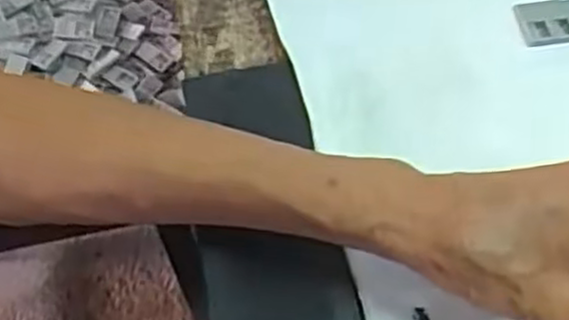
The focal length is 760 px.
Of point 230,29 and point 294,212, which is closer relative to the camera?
point 294,212

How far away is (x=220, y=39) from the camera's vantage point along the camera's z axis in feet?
1.292

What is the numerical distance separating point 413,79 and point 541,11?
0.079 m

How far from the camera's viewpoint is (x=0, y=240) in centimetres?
54.1

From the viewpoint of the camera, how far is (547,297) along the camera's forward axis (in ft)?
0.839

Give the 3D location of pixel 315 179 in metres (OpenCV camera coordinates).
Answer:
(0.011, 0.007, 0.269)

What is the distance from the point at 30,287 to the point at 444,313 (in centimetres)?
88.0

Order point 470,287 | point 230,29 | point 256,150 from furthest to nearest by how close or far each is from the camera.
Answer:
point 230,29, point 256,150, point 470,287

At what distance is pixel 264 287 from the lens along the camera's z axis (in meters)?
0.311

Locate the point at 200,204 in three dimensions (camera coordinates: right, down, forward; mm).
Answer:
(-30, 16, 282)

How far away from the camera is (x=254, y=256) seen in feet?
1.041

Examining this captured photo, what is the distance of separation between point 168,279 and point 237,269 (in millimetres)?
768

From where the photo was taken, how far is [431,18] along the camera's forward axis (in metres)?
0.398

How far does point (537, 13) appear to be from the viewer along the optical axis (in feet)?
1.276

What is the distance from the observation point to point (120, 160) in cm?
27.7

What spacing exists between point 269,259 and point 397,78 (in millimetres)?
129

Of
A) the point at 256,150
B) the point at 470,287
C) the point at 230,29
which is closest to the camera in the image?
the point at 470,287

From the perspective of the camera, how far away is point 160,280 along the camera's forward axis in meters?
1.064

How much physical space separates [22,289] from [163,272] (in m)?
0.196

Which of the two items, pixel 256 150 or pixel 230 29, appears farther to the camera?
pixel 230 29

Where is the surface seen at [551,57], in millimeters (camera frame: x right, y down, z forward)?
(138, -52, 377)

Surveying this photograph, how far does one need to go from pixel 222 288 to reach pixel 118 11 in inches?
13.95
